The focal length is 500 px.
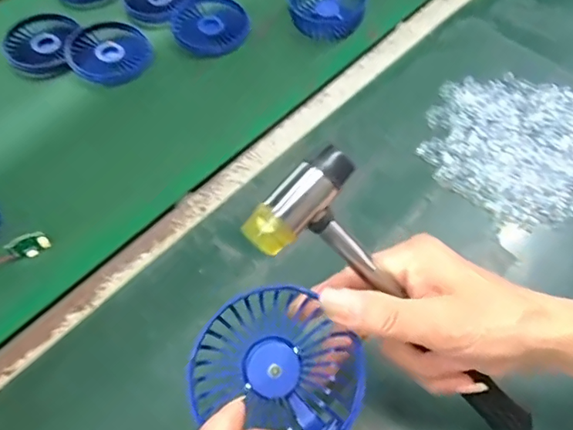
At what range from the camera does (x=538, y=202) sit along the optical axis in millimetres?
431

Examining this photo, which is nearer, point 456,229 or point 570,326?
point 570,326

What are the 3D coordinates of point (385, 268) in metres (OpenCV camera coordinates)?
(0.055, 0.029, 0.276)

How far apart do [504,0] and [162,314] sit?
0.51 m

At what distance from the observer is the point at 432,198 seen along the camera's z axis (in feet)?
1.47

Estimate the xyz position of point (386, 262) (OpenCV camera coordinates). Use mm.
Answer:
(56, 26, 278)

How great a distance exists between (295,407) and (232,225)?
198 mm

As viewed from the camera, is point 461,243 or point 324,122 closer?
point 461,243

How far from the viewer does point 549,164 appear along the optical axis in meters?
0.44

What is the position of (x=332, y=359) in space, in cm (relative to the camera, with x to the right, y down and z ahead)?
(2.6, 8.2, 28.7)

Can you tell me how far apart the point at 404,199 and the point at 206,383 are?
0.25 metres

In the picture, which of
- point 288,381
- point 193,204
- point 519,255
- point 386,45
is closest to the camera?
point 288,381

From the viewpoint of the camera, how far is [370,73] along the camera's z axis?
0.52 metres

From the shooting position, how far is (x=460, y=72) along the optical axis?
1.687ft

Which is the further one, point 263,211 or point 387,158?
point 387,158

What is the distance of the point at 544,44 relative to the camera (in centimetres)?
53.2

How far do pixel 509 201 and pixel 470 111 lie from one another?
10.3cm

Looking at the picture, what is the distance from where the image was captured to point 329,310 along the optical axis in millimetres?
241

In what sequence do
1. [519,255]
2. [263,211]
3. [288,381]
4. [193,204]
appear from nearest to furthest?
1. [263,211]
2. [288,381]
3. [519,255]
4. [193,204]

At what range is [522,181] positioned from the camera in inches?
17.22

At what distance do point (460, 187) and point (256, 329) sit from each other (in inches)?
9.97

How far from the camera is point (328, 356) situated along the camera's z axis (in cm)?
28.7

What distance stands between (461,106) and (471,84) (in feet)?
0.11
